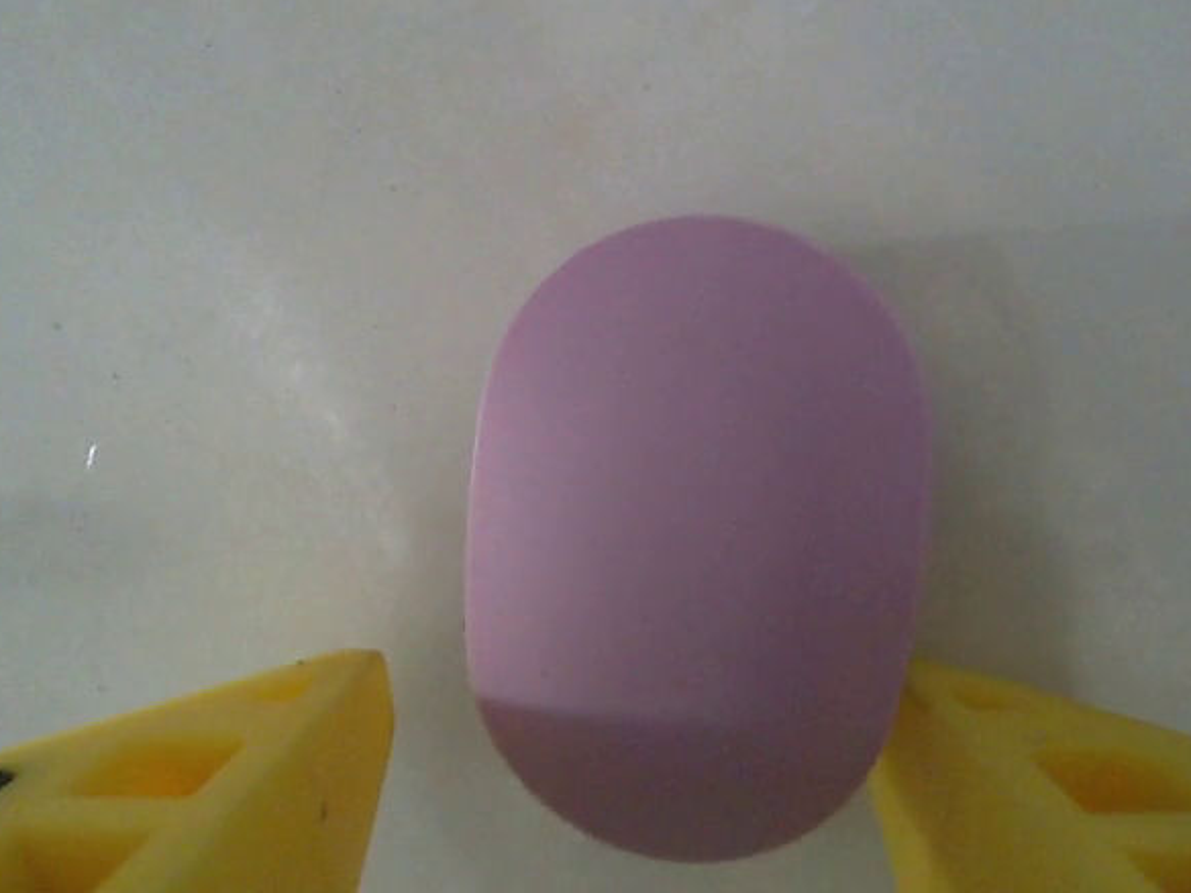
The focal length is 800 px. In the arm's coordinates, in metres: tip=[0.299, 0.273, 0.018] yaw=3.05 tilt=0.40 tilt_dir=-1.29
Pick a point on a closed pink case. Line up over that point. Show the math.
Closed pink case: at (692, 529)
Spot straight below the gripper: (629, 690)
Offset right in the picture: about 0.009 m
Offset up in the picture: about 0.026 m
Picture right, in the arm's axes = (cos(yaw), sin(yaw)) = (cos(3.05), sin(3.05)) = (-0.996, 0.091)
Picture up, in the arm's axes = (-sin(yaw), cos(yaw)) = (-0.091, -0.996)
Move = offset right * picture right + offset up * picture up = 0.009 * (-0.996, 0.091) + 0.026 * (-0.091, -0.996) = (-0.011, -0.025) m
Goal = tip + move = (0.299, 0.273) + (-0.011, -0.025) = (0.288, 0.248) m
Distance to move = sqrt((-0.011)^2 + (-0.025)^2) = 0.027 m
Already lined up (within 0.02 m)? 0.027 >= 0.02, so no
